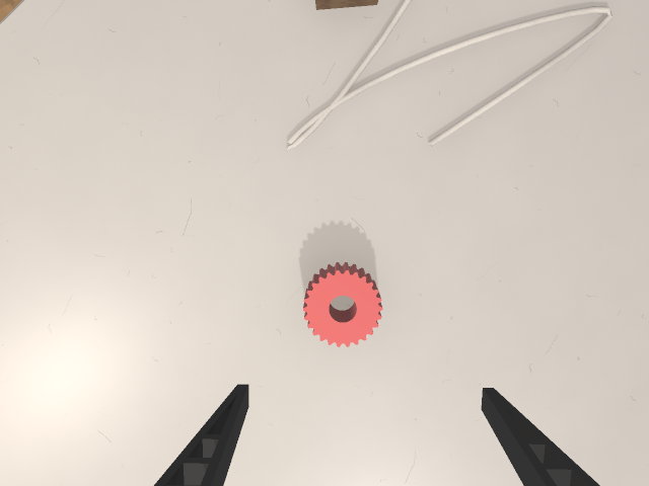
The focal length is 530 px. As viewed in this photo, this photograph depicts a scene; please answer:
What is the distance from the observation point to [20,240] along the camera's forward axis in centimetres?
29.3

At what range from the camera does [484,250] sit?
0.29m

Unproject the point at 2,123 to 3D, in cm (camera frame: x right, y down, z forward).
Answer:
(-17.3, -6.5, 28.3)

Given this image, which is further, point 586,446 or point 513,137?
point 586,446

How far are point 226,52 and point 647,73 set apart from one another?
0.721ft

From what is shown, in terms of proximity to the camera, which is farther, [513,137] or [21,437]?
[21,437]

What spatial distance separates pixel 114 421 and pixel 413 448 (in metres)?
0.18

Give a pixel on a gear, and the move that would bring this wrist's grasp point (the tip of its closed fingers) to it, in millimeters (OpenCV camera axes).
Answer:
(350, 318), offset (2, -5, 124)

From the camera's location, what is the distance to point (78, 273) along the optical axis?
29.5cm

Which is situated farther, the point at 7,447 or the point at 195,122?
the point at 7,447

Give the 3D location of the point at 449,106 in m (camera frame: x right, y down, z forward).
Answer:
(0.066, -0.072, 0.278)

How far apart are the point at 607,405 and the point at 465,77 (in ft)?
0.67

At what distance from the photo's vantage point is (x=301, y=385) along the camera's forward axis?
303 millimetres

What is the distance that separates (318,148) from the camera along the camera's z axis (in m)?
0.28

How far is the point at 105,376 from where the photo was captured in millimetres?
304

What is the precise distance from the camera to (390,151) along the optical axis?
0.28 meters

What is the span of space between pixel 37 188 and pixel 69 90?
0.06 meters

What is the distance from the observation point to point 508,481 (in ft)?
1.02
